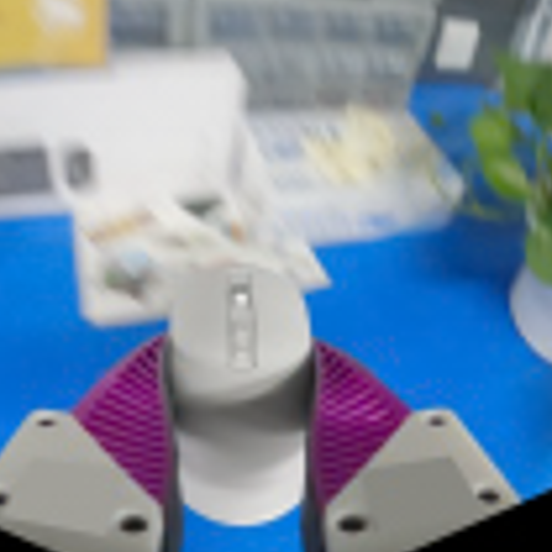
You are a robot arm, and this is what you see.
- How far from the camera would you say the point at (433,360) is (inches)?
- Roughly 14.9 in.
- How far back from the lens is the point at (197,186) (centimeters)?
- Roughly 44.0 cm.
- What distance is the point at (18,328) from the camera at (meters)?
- Roughly 0.322 m.
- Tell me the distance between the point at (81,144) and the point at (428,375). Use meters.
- Roughly 0.353 m.
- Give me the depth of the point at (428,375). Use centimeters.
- Roughly 36.6 cm.
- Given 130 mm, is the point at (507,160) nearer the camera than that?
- No.
